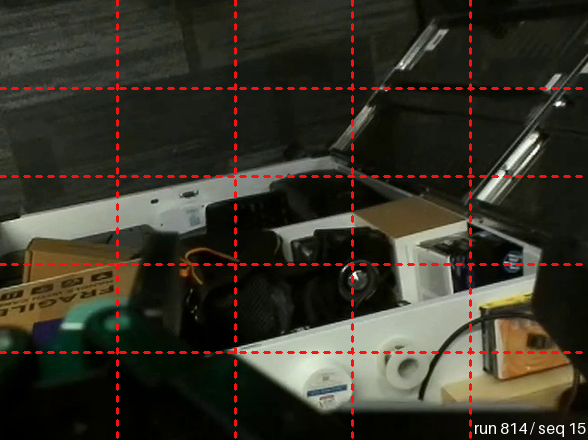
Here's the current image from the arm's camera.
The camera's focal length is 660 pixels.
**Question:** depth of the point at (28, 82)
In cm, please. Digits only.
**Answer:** 116.7

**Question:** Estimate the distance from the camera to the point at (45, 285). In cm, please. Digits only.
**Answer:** 85.1

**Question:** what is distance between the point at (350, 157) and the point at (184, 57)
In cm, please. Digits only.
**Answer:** 38.2

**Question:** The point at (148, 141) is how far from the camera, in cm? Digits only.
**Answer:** 123.6

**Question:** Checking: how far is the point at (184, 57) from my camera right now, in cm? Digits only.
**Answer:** 122.9

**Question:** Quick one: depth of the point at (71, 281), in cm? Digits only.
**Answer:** 85.5

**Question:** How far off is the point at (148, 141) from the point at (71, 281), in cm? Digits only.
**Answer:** 44.7

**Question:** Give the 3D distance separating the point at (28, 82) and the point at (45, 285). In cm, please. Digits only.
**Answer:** 48.8

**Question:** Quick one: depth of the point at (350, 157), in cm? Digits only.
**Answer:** 110.8

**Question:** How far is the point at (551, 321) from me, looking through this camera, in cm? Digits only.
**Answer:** 16.0

